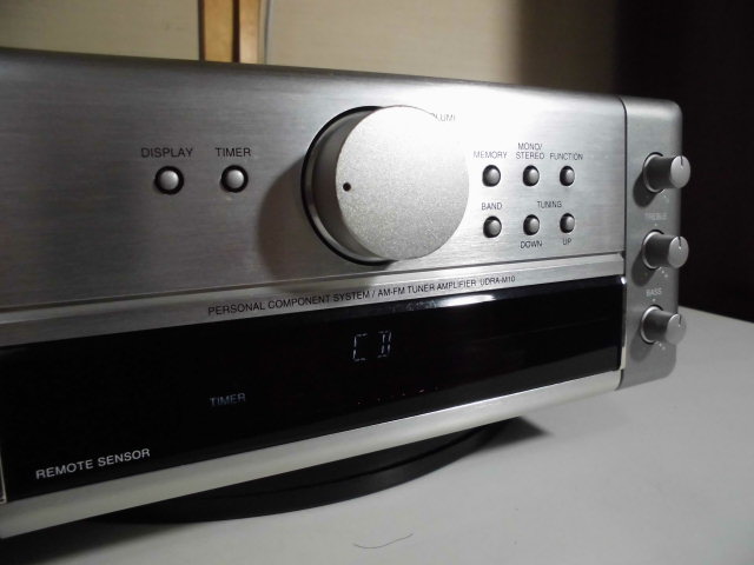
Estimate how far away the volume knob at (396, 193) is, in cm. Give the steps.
Edge pixels: (303, 183), (469, 183)
Actual size ≈ 3.9 cm
Size in the image = 469 - 303 = 166 px
Focal length ≈ 570 px
Depth = focal length * actual size / size in the image = 570 * 3.9 / 166 = 13.4 cm
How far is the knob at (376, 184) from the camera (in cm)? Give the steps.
Edge pixels: (303, 184), (469, 184)
Actual size ≈ 3.9 cm
Size in the image = 469 - 303 = 166 px
Depth = focal length * actual size / size in the image = 570 * 3.9 / 166 = 13.4 cm
